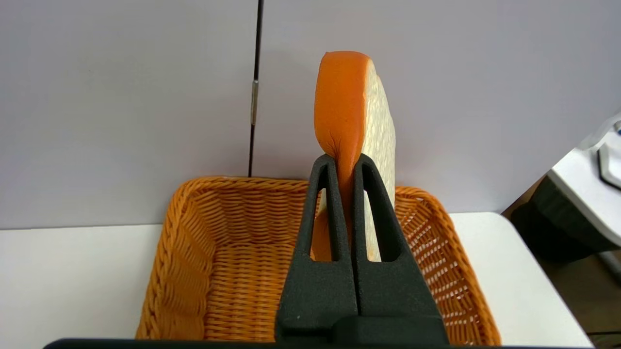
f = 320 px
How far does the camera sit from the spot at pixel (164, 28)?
8.3 inches
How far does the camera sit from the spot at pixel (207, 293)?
12.6 inches
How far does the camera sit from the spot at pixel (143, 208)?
13.9 inches
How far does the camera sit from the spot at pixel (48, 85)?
9.0 inches
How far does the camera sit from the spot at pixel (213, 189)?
12.8 inches
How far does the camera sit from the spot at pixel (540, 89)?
12.2 inches
